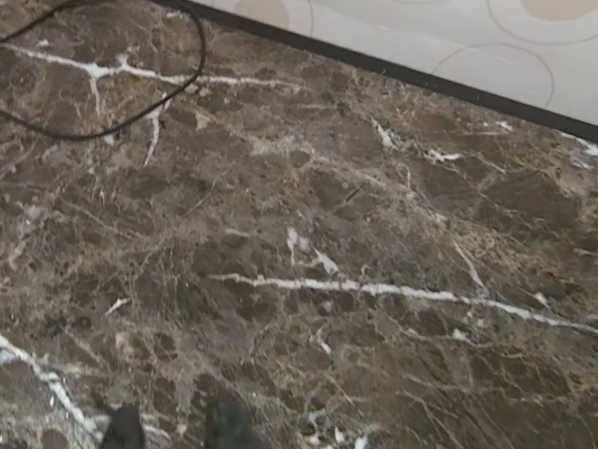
Let me know whether point (x=492, y=352) is farther from the camera than 70 cm. (Y/N)
Answer:
N
Along the viewing direction, how far away is point (x=437, y=118)? Roughly is fine.
Answer:
48 cm
Check whether point (x=174, y=72) lies at a greater depth than point (x=291, y=377). (Y/N)
Answer:
Y
How far is it from point (x=437, y=118) over to point (x=291, y=377)? Roughly is fine.
Answer:
25 cm
Is distance camera to point (x=323, y=196) smaller than 85 cm? (Y/N)
Answer:
Y
Distance of point (x=104, y=28) from the lens? Roughly is fine.
Answer:
43 cm
